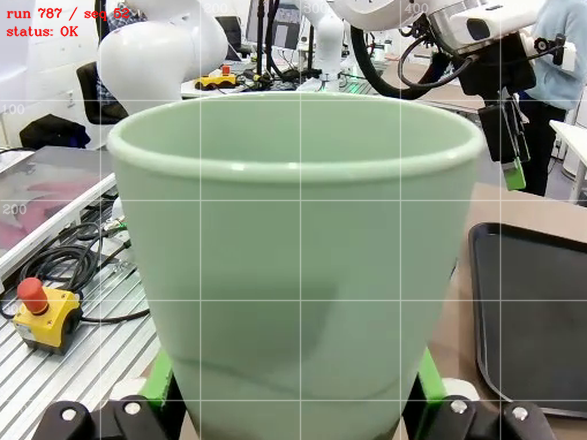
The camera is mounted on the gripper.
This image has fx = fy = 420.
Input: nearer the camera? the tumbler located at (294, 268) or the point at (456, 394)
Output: tumbler located at (294, 268)
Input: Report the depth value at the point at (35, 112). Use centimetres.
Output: 234.7
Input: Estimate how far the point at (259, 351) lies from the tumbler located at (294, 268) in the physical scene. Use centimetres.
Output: 2.0
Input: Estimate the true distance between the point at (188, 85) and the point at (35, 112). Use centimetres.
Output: 137.4
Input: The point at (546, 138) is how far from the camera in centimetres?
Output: 159.6
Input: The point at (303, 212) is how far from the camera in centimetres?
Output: 5.7
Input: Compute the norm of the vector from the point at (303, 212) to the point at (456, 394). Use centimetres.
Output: 7.5
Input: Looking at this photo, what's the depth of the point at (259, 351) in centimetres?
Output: 7.1
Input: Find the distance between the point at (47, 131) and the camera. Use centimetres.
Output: 217.0
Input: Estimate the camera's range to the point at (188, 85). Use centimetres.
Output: 179.2
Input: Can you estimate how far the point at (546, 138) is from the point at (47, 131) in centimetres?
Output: 267.9
